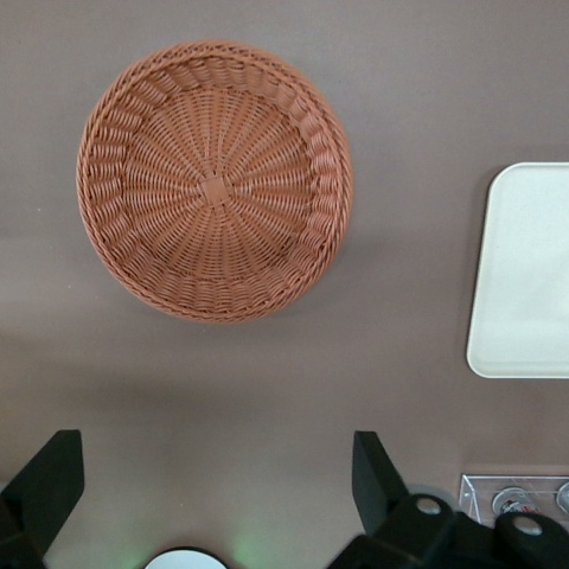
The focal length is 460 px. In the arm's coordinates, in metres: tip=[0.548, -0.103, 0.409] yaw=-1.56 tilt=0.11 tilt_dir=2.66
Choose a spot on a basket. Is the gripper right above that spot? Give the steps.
Basket: pixel (213, 172)
Where the gripper would land: (260, 248)
Gap right in the image ~ -0.052 m
Gap up in the image ~ 0.089 m
Image right, in the arm's axes = (cos(yaw), sin(yaw)) = (cos(-1.56), sin(-1.56)) = (0.011, -1.000)
Image up, in the arm's axes = (-sin(yaw), cos(yaw)) = (1.000, 0.011)
Move = gap right * image right + gap up * image up = -0.052 * (0.011, -1.000) + 0.089 * (1.000, 0.011) = (0.088, 0.053) m
Target = tip + move = (0.548, -0.103) + (0.088, 0.053) = (0.636, -0.050) m
Distance to move = sqrt(0.088**2 + 0.053**2) = 0.103 m
Lined up (within 0.02 m)? 0.103 >= 0.02, so no
